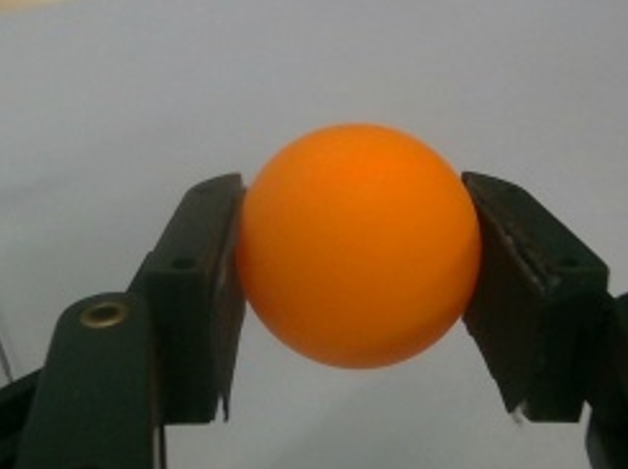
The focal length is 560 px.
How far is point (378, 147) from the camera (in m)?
0.074
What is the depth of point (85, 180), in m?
0.242
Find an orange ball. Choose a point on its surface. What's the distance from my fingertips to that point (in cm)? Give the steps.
Where the fingertips would meet: at (345, 221), depth ~ 11.4 cm
Orange ball: at (360, 244), depth ~ 6.8 cm
Ahead = object depth - fingertip depth = 6.8 - 11.4 = -4.6 cm
Right of the fingertips ~ -0.2 cm
Down from the fingertips ~ 0.0 cm
Straight-line distance = sqrt(ahead**2 + right**2 + down**2) = sqrt((-4.6)**2 + (-0.2)**2 + 0.0**2) = 4.6 cm
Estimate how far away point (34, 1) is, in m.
0.344
